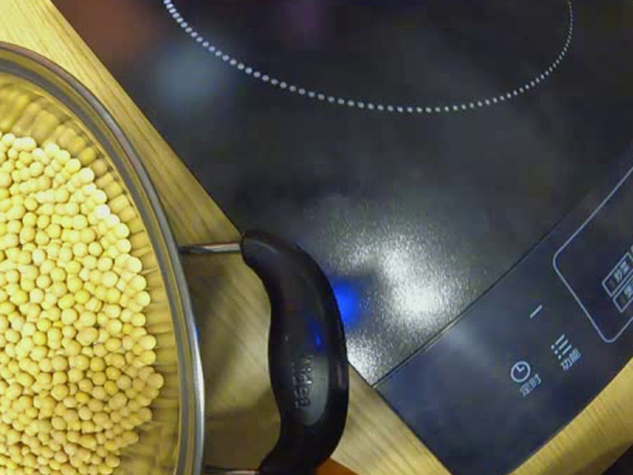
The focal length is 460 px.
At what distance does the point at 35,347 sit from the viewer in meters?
0.151

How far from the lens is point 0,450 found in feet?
0.469

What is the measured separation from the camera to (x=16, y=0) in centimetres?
19.4

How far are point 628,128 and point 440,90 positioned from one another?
0.084m

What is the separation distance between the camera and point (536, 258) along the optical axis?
13.4cm

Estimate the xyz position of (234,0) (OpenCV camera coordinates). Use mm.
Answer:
(-30, -105, 151)

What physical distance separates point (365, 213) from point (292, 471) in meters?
0.088

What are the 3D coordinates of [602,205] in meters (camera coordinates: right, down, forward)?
(0.104, -0.014, 0.139)

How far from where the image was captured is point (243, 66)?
0.475ft

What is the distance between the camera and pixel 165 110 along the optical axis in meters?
0.141

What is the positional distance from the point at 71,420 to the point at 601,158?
237 millimetres

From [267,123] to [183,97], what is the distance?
0.031m

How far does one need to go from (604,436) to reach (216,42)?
26.9 cm

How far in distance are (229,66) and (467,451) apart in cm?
16.7

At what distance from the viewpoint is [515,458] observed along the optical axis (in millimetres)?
127

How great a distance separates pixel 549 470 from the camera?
0.565 ft

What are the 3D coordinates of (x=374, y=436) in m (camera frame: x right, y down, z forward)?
(0.025, 0.093, 0.169)

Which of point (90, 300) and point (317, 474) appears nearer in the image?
point (317, 474)

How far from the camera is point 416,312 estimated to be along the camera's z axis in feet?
0.427
